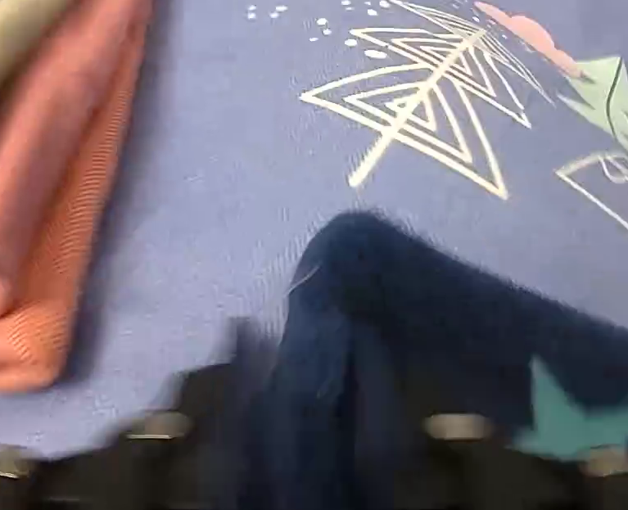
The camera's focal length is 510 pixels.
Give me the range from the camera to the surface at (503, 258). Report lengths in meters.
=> Roughly 0.144 m from the viewpoint.
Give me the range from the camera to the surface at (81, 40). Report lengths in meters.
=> Roughly 0.128 m from the viewpoint.
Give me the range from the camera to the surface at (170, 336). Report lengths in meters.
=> Roughly 0.129 m from the viewpoint.
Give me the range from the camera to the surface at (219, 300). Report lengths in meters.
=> Roughly 0.134 m from the viewpoint.
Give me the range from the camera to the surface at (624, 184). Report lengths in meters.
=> Roughly 0.173 m from the viewpoint.
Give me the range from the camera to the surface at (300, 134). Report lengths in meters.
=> Roughly 0.163 m from the viewpoint.
